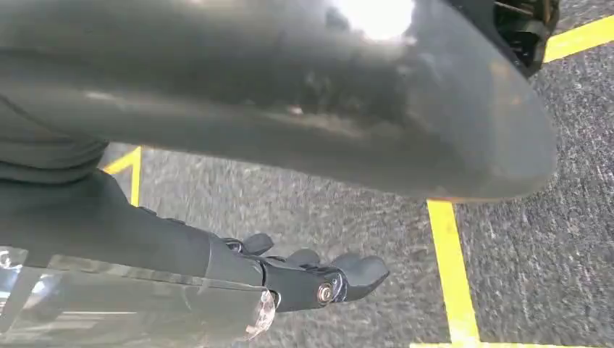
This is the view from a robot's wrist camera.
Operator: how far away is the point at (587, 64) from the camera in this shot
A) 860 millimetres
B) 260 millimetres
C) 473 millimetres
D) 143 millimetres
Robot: C)
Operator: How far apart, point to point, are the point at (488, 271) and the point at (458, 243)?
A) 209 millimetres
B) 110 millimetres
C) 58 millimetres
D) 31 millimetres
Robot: C)
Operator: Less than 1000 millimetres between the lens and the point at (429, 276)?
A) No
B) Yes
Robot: B)
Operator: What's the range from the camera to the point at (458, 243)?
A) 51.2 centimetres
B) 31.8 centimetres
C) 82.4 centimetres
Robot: A)
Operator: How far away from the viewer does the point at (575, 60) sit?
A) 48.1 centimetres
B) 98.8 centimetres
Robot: A)
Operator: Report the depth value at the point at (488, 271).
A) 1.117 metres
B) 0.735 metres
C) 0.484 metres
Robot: C)
